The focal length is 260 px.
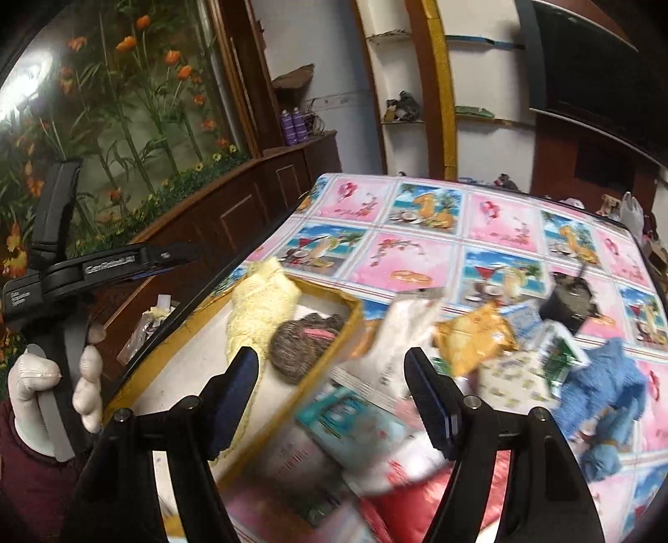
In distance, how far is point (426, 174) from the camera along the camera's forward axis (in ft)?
4.605

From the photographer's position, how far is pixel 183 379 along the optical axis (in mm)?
255

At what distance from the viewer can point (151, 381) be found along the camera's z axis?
24.8 cm

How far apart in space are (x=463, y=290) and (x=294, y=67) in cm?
179.3

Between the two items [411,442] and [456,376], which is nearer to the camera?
[411,442]

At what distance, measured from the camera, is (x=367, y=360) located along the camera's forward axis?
20.3 cm

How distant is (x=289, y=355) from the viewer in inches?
8.52

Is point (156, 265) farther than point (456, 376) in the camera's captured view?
No

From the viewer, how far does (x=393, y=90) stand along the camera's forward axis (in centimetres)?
111.8

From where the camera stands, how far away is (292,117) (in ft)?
3.997

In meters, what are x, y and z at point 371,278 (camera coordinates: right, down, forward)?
(0.053, -0.006, 0.335)

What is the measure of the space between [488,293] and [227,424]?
1.002 ft

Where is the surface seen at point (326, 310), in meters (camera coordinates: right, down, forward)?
(-0.005, 0.030, 0.285)

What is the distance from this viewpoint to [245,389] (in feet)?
0.313

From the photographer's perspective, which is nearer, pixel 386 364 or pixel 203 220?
pixel 386 364

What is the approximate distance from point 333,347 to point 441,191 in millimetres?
385

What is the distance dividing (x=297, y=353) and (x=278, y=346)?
18 millimetres

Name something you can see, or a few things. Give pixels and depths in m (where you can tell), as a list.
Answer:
- white bag (401, 330): 0.232 m
- red packet (418, 501)
- orange packet (472, 338): 0.207 m
